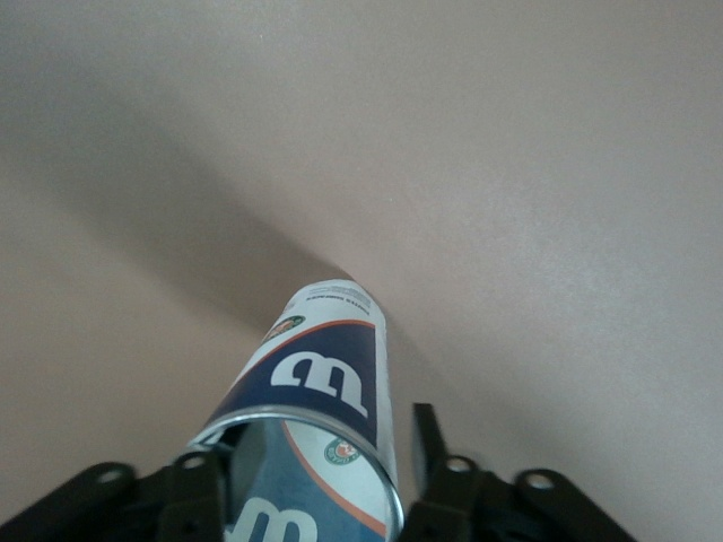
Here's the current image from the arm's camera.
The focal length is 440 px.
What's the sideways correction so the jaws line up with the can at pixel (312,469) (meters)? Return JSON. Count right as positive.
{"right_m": -0.010}
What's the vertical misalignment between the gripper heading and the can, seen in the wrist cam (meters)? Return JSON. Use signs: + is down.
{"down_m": 0.015}
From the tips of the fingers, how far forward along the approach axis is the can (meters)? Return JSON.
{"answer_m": 0.007}
